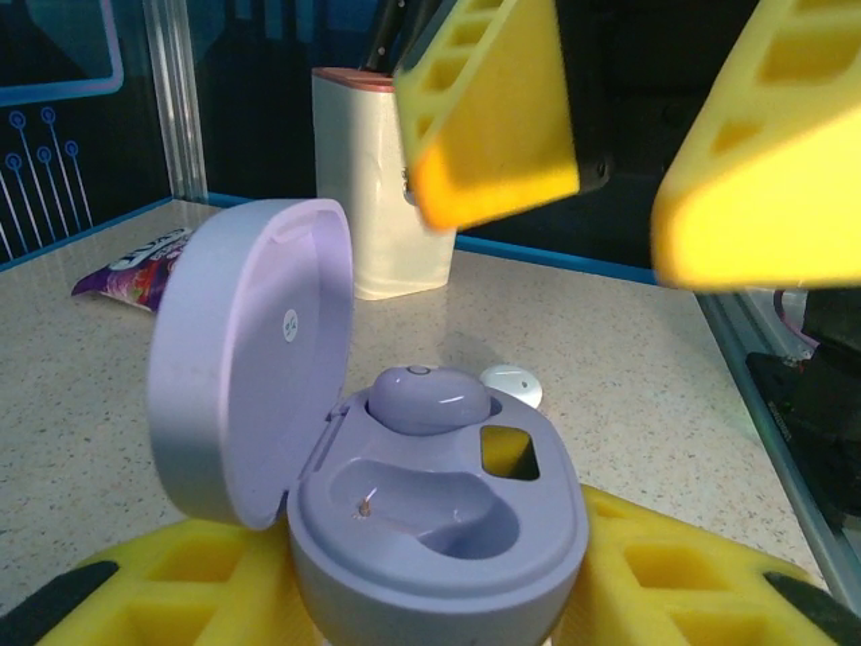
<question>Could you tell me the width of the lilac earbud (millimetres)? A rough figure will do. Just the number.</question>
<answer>11</answer>
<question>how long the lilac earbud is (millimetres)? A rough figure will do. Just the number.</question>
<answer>21</answer>
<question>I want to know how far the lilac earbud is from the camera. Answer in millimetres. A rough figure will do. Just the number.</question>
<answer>84</answer>
